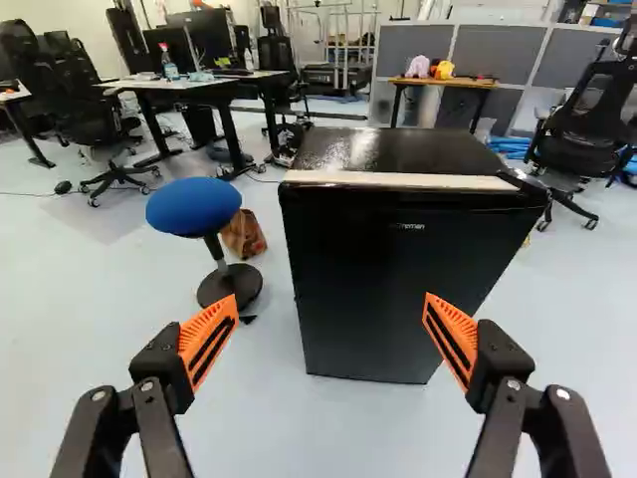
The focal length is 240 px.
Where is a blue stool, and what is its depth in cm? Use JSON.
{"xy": [191, 206], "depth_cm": 76.1}
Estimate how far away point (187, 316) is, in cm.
113.2
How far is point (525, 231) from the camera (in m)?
0.424
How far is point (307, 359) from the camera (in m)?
0.844
